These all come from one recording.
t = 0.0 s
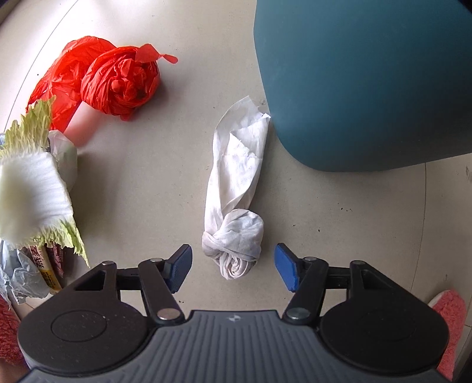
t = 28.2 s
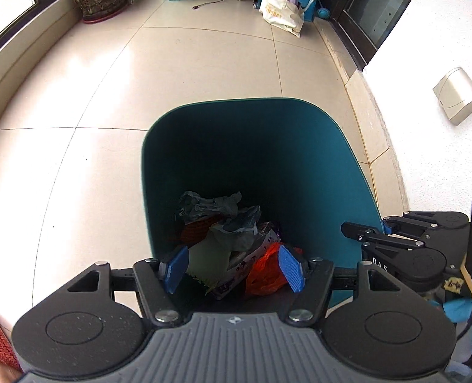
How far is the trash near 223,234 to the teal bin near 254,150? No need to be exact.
Roughly 15 cm
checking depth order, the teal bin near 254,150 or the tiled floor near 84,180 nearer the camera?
The teal bin
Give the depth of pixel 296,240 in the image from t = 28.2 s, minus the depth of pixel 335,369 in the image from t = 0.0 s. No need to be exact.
36 cm
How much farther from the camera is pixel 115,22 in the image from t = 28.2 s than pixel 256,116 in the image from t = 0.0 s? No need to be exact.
56 cm
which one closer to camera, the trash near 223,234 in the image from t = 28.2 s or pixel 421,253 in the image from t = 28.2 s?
Pixel 421,253 in the image from t = 28.2 s
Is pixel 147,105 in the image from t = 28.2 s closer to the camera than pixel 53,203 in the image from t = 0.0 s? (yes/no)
No
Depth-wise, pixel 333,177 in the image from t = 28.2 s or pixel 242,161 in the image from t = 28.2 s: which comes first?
Pixel 333,177 in the image from t = 28.2 s
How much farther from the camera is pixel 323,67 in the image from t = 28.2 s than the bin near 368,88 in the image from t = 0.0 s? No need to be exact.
74 cm
